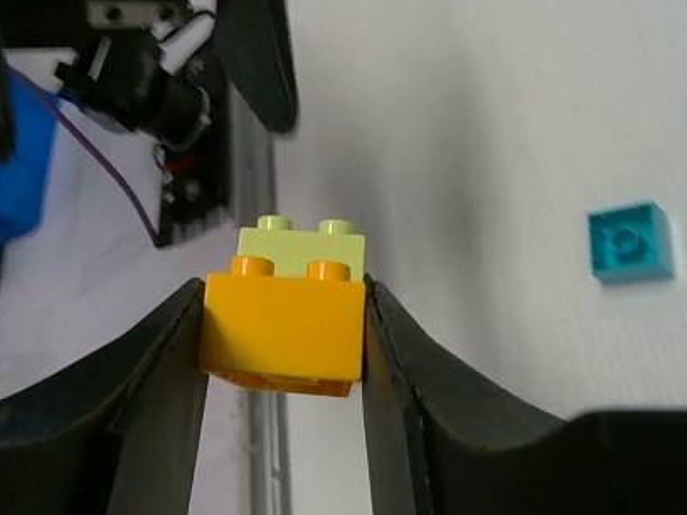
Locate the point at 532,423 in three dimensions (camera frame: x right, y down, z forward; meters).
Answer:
(0.021, 0.018, 0.075)

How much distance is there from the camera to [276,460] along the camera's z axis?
0.452 meters

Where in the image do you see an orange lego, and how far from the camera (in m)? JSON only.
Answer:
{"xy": [282, 332], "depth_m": 0.127}

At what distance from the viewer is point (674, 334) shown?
0.311 m

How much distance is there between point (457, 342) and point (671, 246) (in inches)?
4.91

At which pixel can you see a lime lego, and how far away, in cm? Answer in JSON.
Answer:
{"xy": [302, 241], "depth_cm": 16.3}

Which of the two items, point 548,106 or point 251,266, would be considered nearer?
point 251,266

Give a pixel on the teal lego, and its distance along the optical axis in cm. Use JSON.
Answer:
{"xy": [628, 244], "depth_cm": 32.3}

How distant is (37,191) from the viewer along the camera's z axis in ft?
2.815

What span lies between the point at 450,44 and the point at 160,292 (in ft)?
1.102

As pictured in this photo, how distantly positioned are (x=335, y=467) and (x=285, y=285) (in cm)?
31.3

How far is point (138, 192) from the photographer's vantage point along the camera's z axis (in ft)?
2.258

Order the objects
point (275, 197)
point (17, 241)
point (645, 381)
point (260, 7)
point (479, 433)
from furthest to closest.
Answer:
point (17, 241) > point (275, 197) > point (645, 381) > point (260, 7) > point (479, 433)

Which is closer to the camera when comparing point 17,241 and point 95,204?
point 95,204

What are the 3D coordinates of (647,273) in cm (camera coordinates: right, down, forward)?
(14.2, 0.7, 31.5)

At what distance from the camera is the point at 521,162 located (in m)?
0.392

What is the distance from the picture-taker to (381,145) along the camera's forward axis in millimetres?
474

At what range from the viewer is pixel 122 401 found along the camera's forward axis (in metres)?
0.082

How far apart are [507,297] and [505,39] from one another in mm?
173

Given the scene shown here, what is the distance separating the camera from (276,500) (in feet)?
1.446
